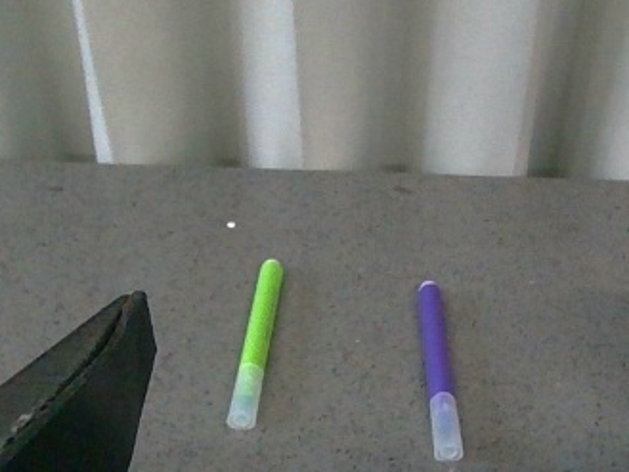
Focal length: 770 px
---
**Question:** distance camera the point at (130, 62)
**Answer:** 62 cm.

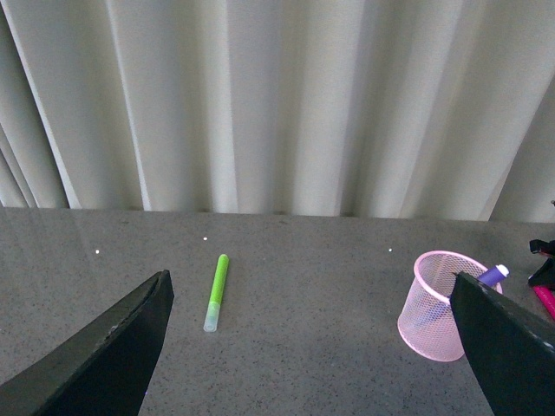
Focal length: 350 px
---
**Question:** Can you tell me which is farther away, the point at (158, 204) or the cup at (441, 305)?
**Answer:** The point at (158, 204).

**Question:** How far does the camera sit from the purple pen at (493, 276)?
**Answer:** 36 cm.

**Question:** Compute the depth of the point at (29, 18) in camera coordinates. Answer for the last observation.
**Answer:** 47 cm.

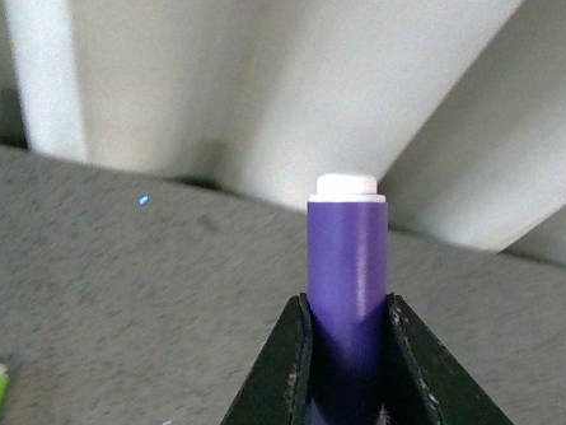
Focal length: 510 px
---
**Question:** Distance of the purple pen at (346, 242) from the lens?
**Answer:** 9 cm.

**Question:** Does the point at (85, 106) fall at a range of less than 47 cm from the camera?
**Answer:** Yes.

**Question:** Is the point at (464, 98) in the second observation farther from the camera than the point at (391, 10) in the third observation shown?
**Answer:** Yes.

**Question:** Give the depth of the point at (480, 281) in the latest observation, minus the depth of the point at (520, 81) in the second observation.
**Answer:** -17 cm.

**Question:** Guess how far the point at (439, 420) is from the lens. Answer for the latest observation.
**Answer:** 7 cm.

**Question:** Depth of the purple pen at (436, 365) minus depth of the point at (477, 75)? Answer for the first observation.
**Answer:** -12 cm.

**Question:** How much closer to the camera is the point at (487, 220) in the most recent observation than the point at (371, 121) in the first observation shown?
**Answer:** 28 cm.

